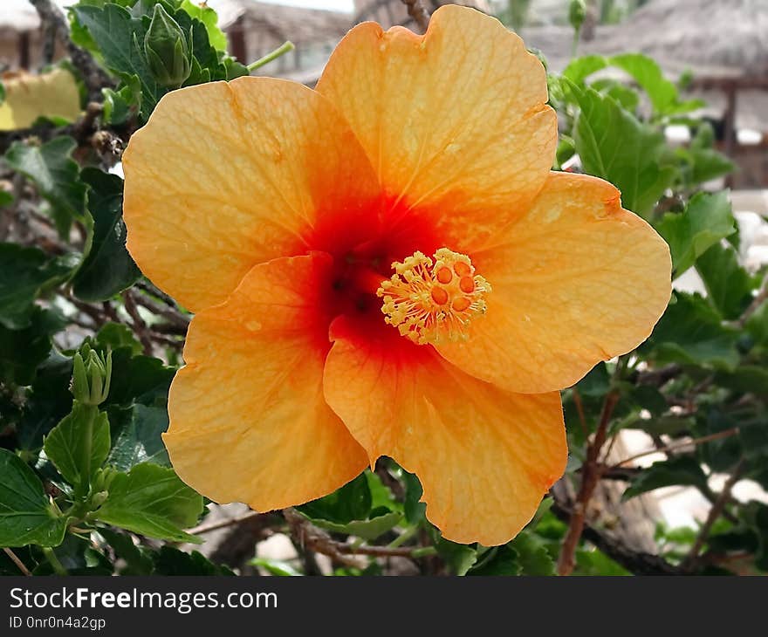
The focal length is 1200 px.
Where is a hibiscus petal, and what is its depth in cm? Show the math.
Position in the image: (261, 394)
Endpoints: (252, 506), (271, 262)
Size in the image = sqrt((271 - 252)^2 + (506 - 262)^2) = 245 px
Physical size: about 5.6 cm
Depth = focal length * physical size / size in the image = 1200 * 5.6 / 245 = 27.4 cm
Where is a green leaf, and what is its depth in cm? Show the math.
Position in the image: (621, 151)
Endpoints: (571, 85), (658, 198)
Size in the image = sqrt((658 - 571)^2 + (198 - 85)^2) = 143 px
Physical size: about 4.3 cm
Depth = focal length * physical size / size in the image = 1200 * 4.3 / 143 = 36.1 cm
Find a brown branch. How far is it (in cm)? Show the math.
Position in the image: (586, 489)
Endpoints: (561, 574), (613, 389)
Size in the image = sqrt((613 - 561)^2 + (574 - 389)^2) = 192 px
Physical size: about 6.5 cm
Depth = focal length * physical size / size in the image = 1200 * 6.5 / 192 = 40.6 cm
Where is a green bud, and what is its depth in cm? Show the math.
Position in the image: (91, 375)
Endpoints: (90, 345), (90, 404)
Size in the image = 404 - 345 = 59 px
Physical size: about 1.4 cm
Depth = focal length * physical size / size in the image = 1200 * 1.4 / 59 = 28.5 cm
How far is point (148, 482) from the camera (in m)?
0.296
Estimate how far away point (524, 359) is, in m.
0.289
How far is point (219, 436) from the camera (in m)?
0.269
